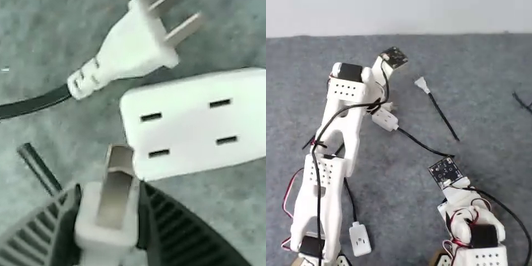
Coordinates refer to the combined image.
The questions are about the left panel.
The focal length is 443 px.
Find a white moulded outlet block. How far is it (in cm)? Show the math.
Position in the image: (203, 122)
Edges: (203, 74), (221, 167)
Size in pixels = √((221 - 203)² + (167 - 74)²) = 95 px
Actual size ≈ 3.1 cm
Distance = focal length × actual size / size in pixels = 443 × 3.1 / 95 = 14.5 cm
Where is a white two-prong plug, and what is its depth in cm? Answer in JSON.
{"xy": [104, 217], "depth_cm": 10.9}
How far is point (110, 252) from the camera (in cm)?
11.0
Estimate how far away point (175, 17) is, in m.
0.155
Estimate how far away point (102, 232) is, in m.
0.108
